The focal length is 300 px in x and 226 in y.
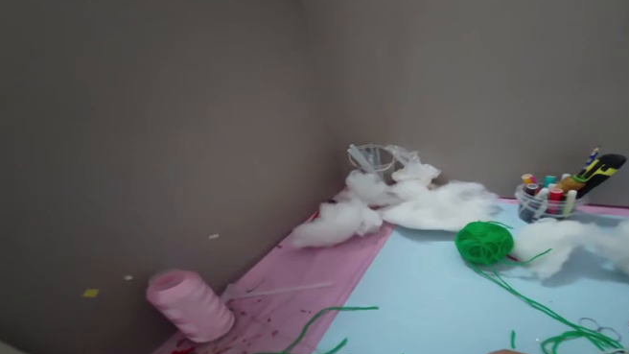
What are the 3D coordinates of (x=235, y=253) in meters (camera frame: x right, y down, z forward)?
(-0.114, 0.154, 0.470)

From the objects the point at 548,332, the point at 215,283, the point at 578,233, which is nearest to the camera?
the point at 548,332

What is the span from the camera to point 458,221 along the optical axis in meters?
0.43

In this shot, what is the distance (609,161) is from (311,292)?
1.524ft

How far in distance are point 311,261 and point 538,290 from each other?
307mm

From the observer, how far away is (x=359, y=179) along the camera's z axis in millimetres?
494

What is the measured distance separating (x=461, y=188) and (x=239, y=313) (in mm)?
415

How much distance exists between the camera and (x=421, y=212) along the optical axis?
456 millimetres

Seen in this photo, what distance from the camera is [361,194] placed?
1.656ft

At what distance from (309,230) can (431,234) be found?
19.4cm

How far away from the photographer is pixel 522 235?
350mm

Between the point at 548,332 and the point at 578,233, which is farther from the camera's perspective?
the point at 578,233

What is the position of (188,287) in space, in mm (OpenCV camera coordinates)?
(-121, 147, 313)

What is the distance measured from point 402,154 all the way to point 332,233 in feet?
0.72

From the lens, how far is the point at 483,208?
0.47 m

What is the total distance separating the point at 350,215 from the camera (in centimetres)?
45.1

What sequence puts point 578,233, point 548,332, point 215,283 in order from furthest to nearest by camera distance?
point 215,283, point 578,233, point 548,332

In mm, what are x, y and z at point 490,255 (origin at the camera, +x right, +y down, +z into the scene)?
(218, 128, 329)

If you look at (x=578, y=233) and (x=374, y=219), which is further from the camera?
(x=374, y=219)

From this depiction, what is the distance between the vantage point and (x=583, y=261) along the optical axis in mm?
324

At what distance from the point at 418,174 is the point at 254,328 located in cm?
38.8

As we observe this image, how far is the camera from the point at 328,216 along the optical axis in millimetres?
444
